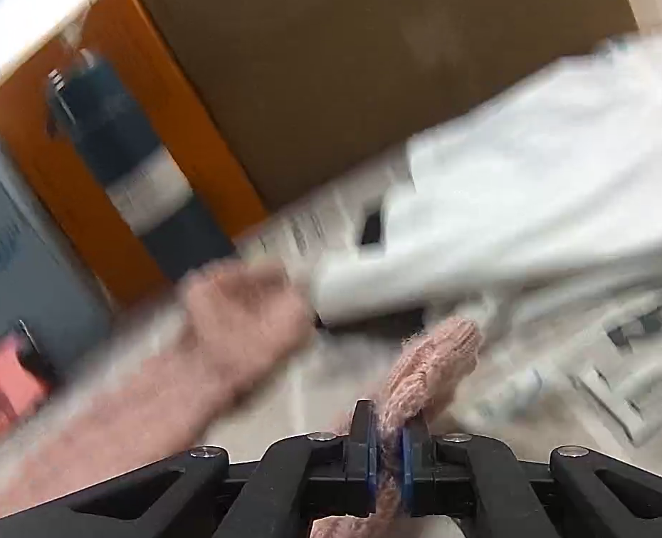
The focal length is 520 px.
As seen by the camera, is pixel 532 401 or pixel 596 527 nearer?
pixel 596 527

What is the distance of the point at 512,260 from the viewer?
199 millimetres

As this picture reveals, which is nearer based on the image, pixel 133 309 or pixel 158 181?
pixel 158 181

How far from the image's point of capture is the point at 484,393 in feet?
0.542

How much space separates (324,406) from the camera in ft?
0.699

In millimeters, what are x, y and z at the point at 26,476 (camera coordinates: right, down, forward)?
(-201, 130, 286)

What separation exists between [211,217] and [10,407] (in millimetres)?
282

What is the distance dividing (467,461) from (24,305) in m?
0.499

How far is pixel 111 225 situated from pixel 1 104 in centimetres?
17.2

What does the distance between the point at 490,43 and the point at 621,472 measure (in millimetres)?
460

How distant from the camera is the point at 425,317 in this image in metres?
0.224

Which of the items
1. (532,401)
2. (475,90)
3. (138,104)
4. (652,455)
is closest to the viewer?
(652,455)

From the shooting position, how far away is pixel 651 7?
43.1cm

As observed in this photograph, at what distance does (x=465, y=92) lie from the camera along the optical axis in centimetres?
47.5

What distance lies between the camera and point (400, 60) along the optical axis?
46.1 cm

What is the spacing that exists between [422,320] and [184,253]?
0.273 m

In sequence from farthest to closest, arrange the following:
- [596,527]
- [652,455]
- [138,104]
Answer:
[138,104] → [652,455] → [596,527]

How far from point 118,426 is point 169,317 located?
0.160 metres

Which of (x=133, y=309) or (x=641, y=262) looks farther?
(x=133, y=309)

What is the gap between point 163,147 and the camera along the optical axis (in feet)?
1.387

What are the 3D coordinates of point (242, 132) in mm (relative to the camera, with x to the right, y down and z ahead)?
(-85, -128, 488)

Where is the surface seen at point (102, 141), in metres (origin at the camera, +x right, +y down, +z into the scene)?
(-0.187, -0.103, 0.396)

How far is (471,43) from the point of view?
17.75 inches
